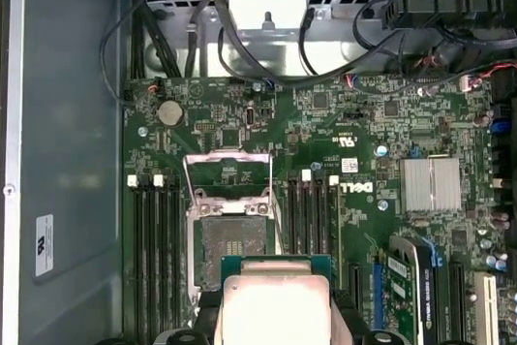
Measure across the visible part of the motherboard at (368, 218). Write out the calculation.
True span ≈ 30.6 cm
Edges: (123, 216), (507, 220)
Apparent span = √((507 − 123)² + (220 − 216)²) = 384 px
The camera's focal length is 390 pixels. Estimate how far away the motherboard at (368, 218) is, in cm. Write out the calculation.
Distance = focal length × true span ÷ apparent span = 390 × 30.6 ÷ 384 = 31.1 cm
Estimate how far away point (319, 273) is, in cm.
15.3
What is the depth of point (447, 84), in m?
0.316
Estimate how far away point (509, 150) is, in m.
0.299
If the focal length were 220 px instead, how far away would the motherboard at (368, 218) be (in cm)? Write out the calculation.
Distance = focal length × true span ÷ apparent span = 220 × 30.6 ÷ 384 = 17.5 cm
